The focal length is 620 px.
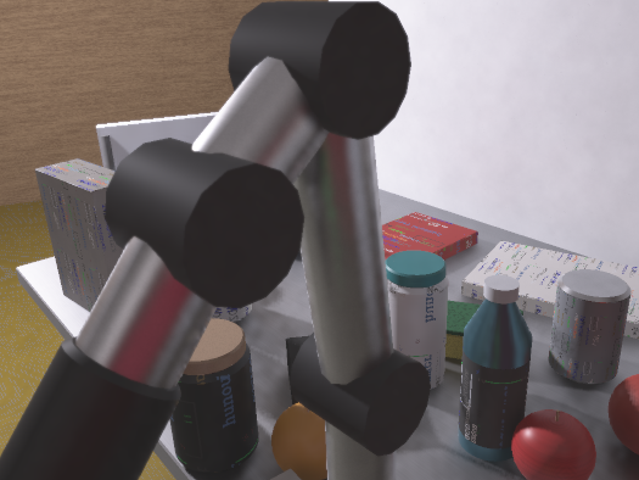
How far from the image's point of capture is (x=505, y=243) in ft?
3.27

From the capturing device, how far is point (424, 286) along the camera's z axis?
2.082ft

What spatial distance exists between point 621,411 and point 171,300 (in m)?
0.49

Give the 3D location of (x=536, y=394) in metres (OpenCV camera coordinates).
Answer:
(0.237, 0.168, 0.680)

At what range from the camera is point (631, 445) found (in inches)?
22.48

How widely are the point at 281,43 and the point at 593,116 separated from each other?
77.3 cm

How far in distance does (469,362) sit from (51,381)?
407 mm

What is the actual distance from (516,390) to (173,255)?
1.384 feet

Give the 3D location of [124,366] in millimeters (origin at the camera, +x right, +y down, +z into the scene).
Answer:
(-77, 50, 244)

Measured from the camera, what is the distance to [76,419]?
0.24 meters

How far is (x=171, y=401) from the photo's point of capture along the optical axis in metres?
0.26

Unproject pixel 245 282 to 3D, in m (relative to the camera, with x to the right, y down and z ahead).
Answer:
(-0.031, 0.017, 0.255)

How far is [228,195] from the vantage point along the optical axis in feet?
0.78

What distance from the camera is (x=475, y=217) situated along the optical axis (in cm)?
114.8

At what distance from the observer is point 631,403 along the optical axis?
0.57 meters

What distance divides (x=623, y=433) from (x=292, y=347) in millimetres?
342

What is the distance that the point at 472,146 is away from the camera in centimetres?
110.6
